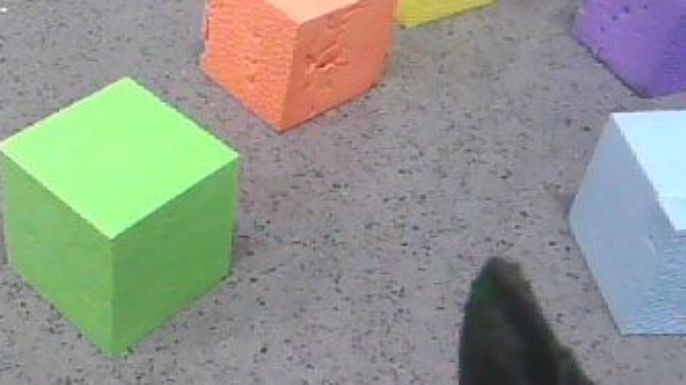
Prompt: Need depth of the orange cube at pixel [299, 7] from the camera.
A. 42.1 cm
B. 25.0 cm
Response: A

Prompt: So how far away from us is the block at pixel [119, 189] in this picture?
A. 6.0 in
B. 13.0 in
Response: B

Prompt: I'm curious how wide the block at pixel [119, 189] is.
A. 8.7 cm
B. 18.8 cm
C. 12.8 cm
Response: A

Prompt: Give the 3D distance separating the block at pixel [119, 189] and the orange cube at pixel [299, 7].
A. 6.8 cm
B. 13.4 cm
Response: B

